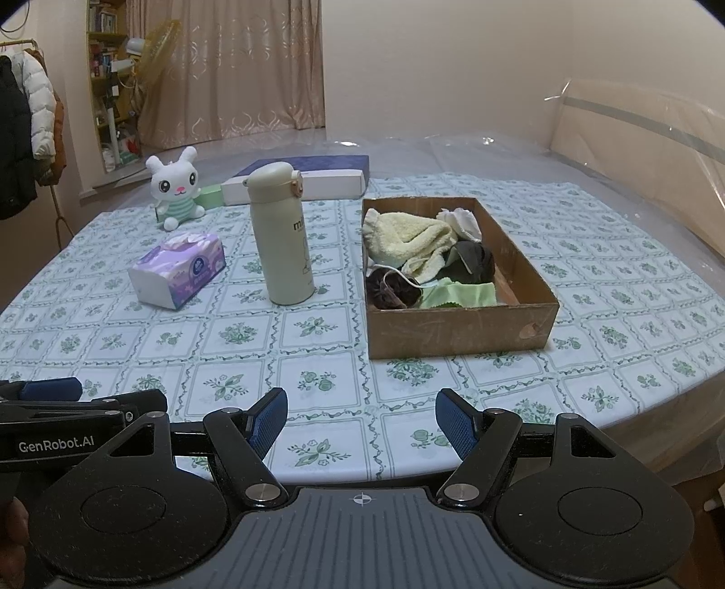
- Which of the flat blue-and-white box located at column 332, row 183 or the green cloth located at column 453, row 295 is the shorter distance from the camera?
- the green cloth
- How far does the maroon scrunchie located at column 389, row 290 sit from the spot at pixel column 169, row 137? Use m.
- 2.452 metres
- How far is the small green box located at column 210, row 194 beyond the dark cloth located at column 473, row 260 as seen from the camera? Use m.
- 0.371 metres
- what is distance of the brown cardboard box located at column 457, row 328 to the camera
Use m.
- 0.343 metres
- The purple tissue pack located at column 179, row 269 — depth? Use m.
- 0.438 metres
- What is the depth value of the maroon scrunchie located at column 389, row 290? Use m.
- 0.365 metres
